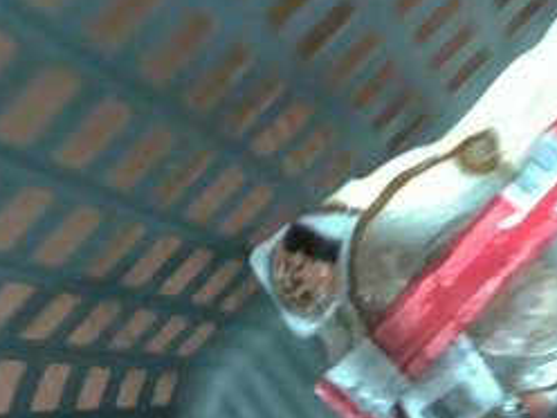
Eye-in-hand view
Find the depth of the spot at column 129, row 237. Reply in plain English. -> Approximately 0.272 meters.
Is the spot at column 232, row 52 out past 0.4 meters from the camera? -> No
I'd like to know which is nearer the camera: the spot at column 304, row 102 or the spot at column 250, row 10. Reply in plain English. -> It looks like the spot at column 250, row 10 is nearer.
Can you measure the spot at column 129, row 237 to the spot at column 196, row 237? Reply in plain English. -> Roughly 0.032 meters in a straight line.
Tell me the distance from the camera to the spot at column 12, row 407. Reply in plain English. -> Depth: 0.286 meters.
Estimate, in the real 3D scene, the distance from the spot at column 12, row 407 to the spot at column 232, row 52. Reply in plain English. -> They're about 0.159 meters apart.
